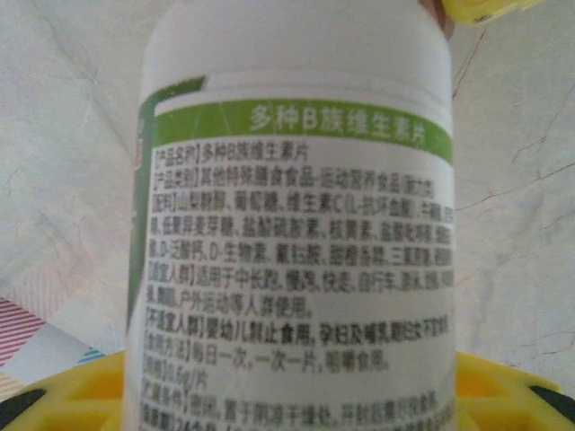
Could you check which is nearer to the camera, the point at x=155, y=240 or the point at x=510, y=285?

The point at x=155, y=240.

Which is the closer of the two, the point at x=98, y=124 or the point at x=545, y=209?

The point at x=545, y=209.

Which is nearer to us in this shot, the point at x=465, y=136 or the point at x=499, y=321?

The point at x=465, y=136.

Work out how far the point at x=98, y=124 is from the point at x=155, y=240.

About 6.0 inches.

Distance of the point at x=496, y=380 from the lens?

About 2.5 inches.

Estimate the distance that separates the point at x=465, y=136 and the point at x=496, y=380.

About 3.0 inches.

